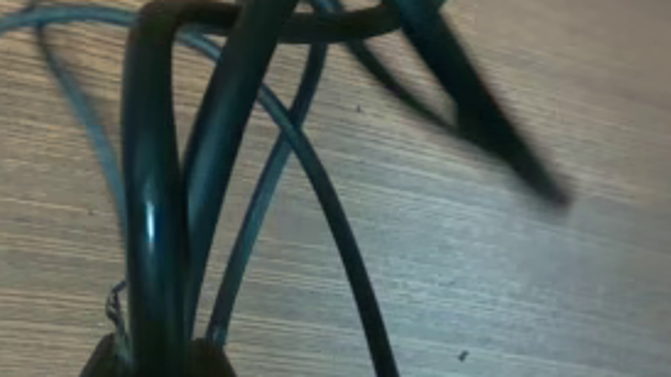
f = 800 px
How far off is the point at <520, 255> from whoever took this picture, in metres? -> 0.411 metres
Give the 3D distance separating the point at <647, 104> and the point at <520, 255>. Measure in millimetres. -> 109 millimetres
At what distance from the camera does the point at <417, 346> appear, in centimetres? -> 38.7 centimetres
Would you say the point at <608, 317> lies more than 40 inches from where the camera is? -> no
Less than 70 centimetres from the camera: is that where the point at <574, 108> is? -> yes
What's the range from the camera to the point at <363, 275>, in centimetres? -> 36.9 centimetres
